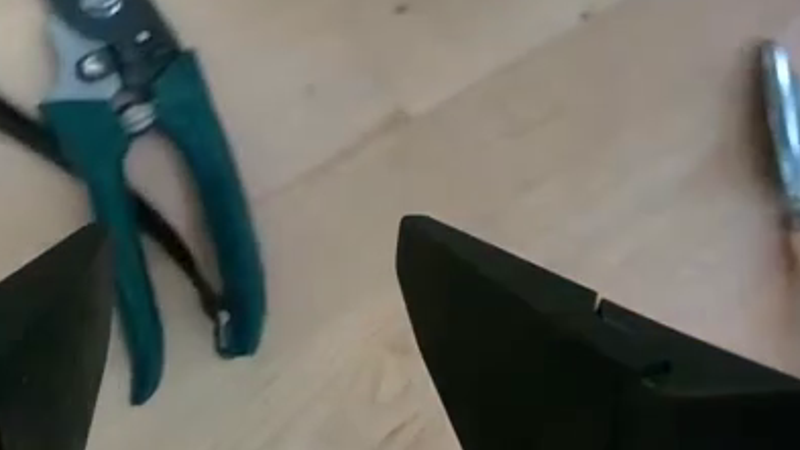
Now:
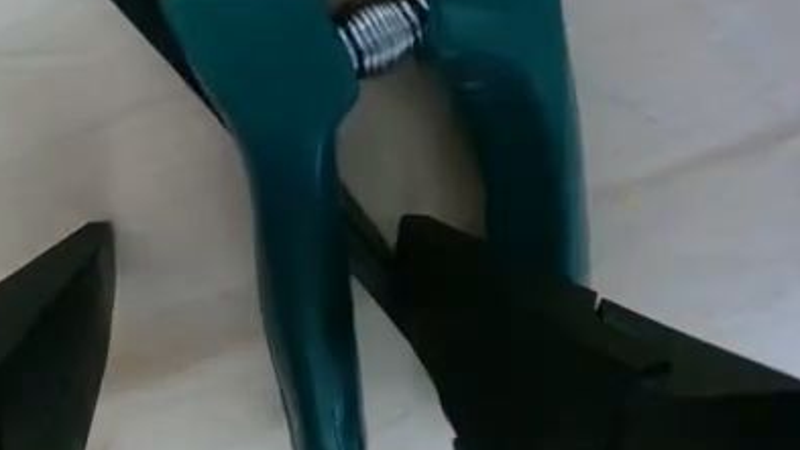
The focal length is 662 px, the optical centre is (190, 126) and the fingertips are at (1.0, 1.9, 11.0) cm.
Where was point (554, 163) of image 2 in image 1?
[227, 175]
